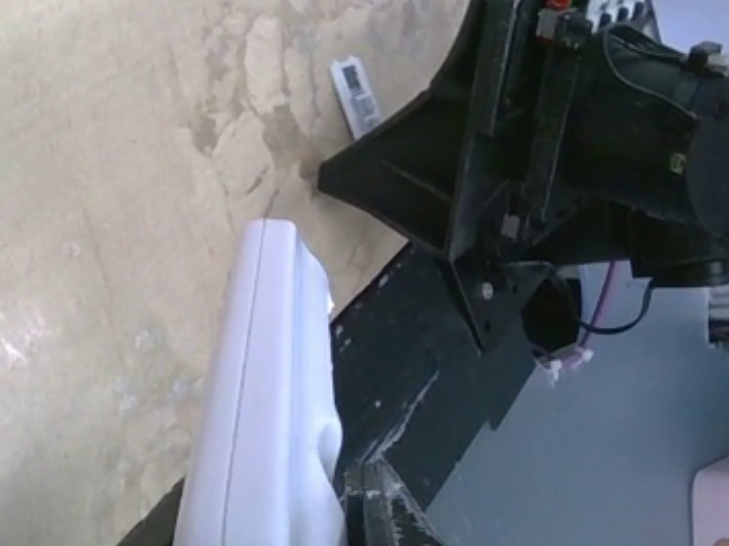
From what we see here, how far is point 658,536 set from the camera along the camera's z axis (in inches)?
27.56

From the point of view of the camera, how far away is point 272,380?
0.428 feet

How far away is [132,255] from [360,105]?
0.159 m

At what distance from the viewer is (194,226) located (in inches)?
13.68

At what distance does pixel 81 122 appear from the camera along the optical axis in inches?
12.18

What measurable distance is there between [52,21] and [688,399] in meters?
0.638

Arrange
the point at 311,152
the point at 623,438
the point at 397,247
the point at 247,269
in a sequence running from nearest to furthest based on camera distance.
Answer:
1. the point at 247,269
2. the point at 311,152
3. the point at 397,247
4. the point at 623,438

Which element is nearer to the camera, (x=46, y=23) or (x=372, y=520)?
(x=372, y=520)

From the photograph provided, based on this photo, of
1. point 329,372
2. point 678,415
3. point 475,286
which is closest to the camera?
point 329,372

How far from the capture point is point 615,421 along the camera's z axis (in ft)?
2.113

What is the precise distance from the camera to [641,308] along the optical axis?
0.696 meters

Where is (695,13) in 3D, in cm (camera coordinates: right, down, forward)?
(26.8, -20.9, 73.6)

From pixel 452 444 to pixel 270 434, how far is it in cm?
36.4

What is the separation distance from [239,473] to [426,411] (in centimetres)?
35.1

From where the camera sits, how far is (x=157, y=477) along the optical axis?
0.323 metres

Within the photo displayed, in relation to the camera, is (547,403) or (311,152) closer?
(311,152)

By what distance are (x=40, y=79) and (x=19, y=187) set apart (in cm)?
3.8

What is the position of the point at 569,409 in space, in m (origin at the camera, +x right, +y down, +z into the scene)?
(0.136, 0.092, 0.587)

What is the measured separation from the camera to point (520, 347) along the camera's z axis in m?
0.535

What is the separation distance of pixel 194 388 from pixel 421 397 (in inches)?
5.73

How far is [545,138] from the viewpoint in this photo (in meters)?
0.327

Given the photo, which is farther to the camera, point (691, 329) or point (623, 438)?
point (691, 329)

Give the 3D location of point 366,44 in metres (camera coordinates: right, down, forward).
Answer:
(0.000, -0.113, 0.446)
